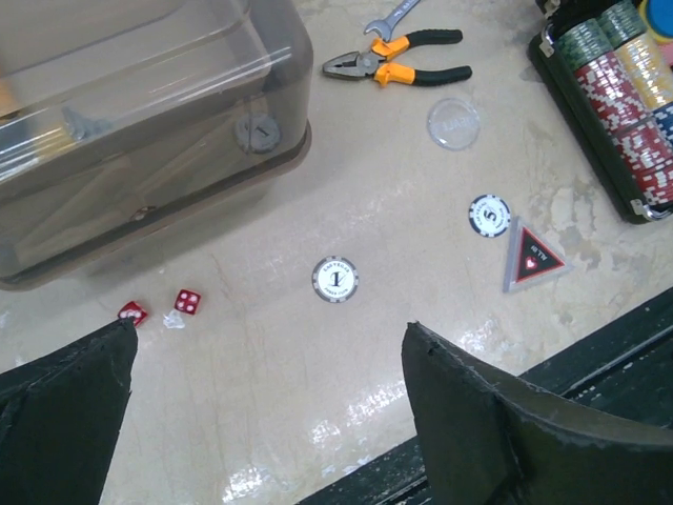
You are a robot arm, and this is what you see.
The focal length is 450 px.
**Question:** How far ahead of the fingertips, in the direction they point, is the red triangle token?
**Answer:** 18.7 cm.

**Question:** how much further forward from the gripper tips to the wrench
**Answer:** 36.7 cm.

**Question:** Is the wrench further left than the gripper is?
**Answer:** No.

**Question:** Would a move to the left bring the gripper in line with the red triangle token?
**Answer:** No.

